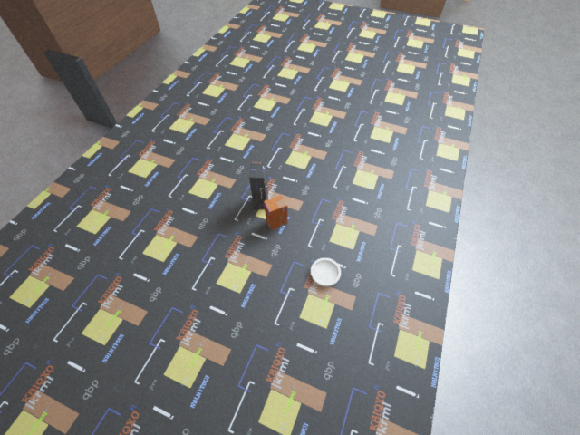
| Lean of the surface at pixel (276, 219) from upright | 0 degrees |
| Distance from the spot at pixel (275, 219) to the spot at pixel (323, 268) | 125 mm |
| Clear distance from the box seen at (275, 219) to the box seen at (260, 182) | 21 mm |
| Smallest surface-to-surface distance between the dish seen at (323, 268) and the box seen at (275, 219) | 98 mm |
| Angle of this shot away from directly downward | 35 degrees |
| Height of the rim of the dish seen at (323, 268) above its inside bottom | 8 mm |
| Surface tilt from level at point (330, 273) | 0 degrees |
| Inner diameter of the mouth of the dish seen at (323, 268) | 44 mm |
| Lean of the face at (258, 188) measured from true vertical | 0 degrees |
